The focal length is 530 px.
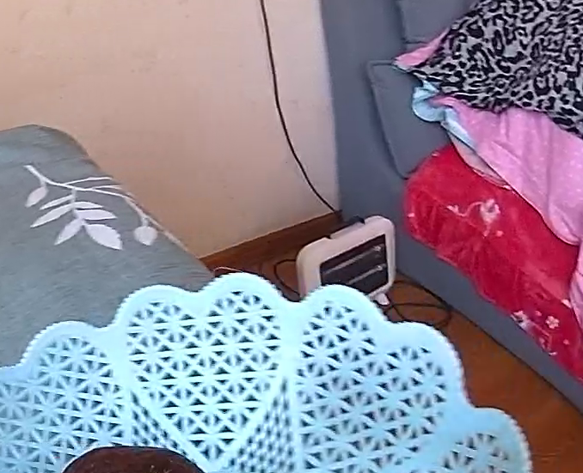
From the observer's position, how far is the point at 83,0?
44.27 inches

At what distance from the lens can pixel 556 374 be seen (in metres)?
1.15

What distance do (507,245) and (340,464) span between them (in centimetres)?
112.6

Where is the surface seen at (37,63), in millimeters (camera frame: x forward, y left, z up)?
(1114, 561, 440)

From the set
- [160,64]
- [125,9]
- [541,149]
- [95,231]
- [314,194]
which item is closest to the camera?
[95,231]

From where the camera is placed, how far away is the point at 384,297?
1.51 metres

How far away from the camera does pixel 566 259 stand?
107.0 cm

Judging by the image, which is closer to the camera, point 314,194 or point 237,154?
point 237,154

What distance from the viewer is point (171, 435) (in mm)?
204

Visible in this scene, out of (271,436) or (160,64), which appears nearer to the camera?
(271,436)

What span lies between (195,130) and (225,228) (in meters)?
0.32

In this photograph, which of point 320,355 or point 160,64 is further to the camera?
point 160,64

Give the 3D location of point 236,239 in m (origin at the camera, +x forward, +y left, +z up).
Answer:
(1.631, 0.167, -0.009)

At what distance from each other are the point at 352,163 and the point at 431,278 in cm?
42.7

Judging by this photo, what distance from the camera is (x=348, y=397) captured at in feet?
0.62

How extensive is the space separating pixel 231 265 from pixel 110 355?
1.43m

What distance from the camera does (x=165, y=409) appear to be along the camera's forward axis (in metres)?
0.21

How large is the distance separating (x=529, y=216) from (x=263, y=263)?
0.84m

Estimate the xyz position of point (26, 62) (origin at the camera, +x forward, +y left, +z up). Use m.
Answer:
(1.096, 0.581, 0.443)

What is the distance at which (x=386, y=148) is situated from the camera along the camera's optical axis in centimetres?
152.3

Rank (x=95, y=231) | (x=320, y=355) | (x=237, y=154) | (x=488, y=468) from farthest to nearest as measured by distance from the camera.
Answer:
(x=237, y=154) > (x=95, y=231) > (x=320, y=355) > (x=488, y=468)

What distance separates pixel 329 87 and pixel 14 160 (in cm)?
121.6

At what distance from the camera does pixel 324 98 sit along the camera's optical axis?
5.307 ft
